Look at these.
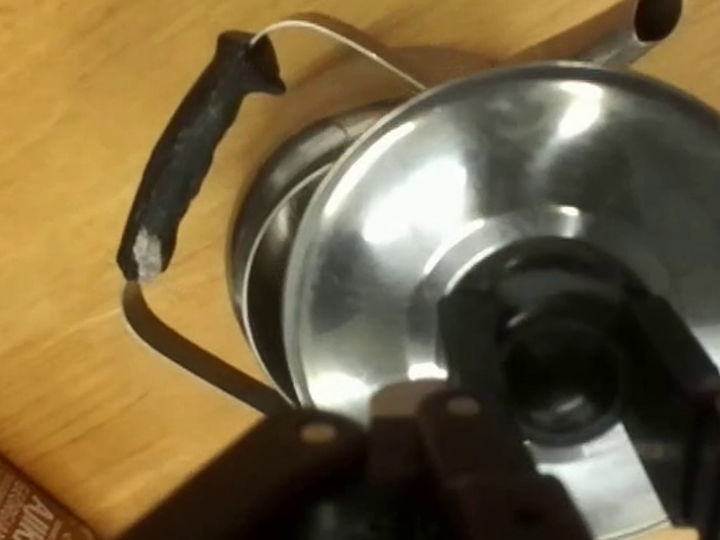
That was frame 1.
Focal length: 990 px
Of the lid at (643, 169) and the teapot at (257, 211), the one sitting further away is the teapot.
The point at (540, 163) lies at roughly 17 cm from the camera.
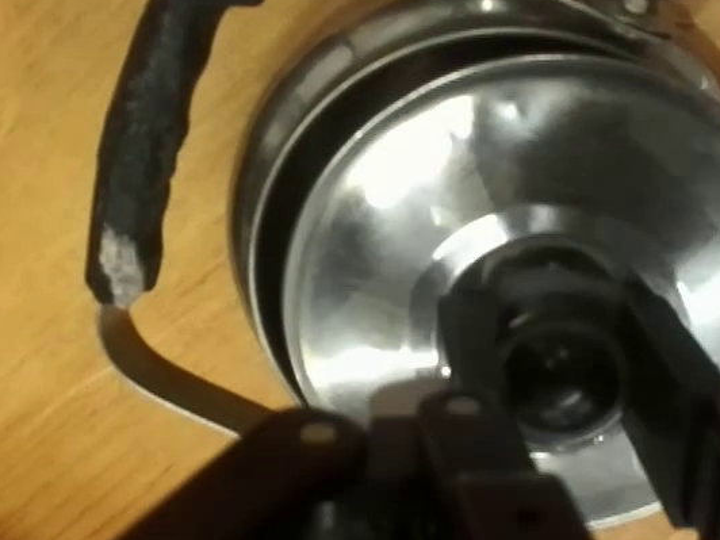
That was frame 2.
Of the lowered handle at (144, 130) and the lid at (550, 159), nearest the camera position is the lid.
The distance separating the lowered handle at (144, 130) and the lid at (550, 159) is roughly 8 cm.
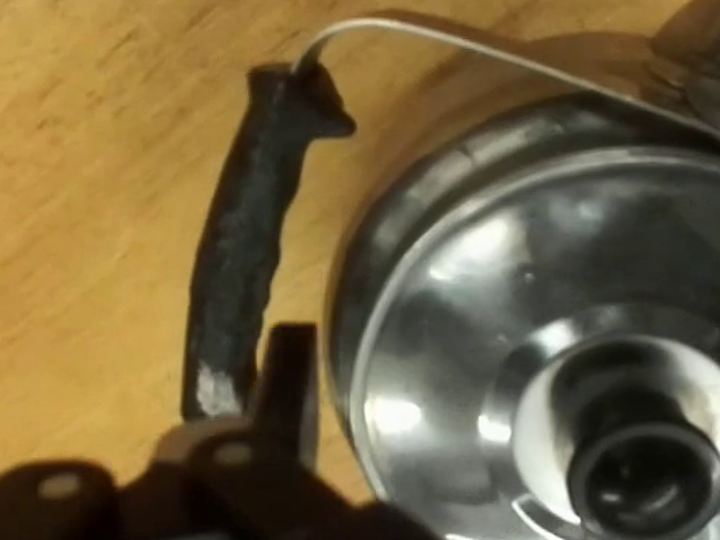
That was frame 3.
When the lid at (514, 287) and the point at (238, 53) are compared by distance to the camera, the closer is the lid at (514, 287).
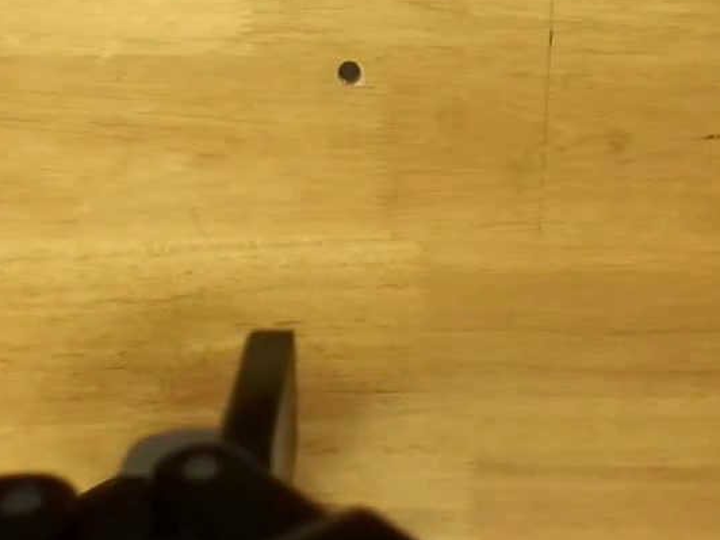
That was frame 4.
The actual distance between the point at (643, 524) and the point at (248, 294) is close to 22 cm.
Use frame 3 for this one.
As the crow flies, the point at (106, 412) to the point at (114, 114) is 8 cm.
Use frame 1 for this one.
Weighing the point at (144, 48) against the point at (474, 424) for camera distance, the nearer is the point at (474, 424).
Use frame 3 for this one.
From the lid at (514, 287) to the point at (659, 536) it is 5 cm.
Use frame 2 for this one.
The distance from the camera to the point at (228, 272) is 27 cm.
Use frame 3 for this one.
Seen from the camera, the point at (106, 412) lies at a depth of 28 cm.
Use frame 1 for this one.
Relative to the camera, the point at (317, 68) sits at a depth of 31 cm.
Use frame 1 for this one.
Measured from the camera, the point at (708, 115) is 17 cm away.
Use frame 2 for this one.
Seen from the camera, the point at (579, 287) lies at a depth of 16 cm.
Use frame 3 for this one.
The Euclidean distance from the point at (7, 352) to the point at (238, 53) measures 11 cm.
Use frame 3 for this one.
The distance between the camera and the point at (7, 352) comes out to 27 cm.
